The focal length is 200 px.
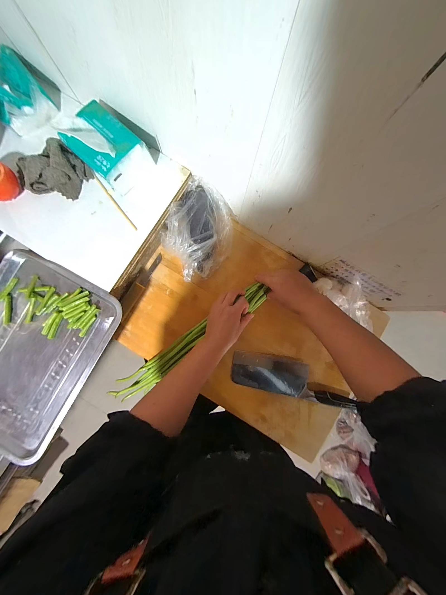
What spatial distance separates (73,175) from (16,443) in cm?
52.2

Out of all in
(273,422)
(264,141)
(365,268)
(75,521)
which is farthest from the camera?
(273,422)

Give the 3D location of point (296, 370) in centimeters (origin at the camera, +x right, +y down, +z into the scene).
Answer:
(16.7, 16.8, 46.2)

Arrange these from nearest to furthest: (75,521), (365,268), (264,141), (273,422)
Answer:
(75,521) < (264,141) < (365,268) < (273,422)

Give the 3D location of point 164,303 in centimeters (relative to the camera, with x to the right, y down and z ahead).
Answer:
(-13.5, 1.4, 47.2)

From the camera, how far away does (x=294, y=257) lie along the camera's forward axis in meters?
0.488

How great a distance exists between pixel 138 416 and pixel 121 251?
0.338 meters

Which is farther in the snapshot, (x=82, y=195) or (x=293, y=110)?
(x=82, y=195)

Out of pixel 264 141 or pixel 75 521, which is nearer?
pixel 75 521

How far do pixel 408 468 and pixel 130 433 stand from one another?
1.016ft

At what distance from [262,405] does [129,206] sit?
0.520 meters

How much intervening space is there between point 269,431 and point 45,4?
816mm

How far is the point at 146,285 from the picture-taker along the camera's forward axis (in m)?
0.475

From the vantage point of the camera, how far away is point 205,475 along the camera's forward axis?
1.017ft

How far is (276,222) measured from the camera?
40.2cm

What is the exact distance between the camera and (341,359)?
291 millimetres

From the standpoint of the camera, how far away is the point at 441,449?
0.197 meters

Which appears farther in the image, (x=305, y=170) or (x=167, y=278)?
(x=167, y=278)

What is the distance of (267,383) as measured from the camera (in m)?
0.458

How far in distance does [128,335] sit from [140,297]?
92mm

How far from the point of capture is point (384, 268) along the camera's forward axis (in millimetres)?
373

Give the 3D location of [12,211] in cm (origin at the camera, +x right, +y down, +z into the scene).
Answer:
(-39.9, -16.3, 38.3)

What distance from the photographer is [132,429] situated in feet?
0.826
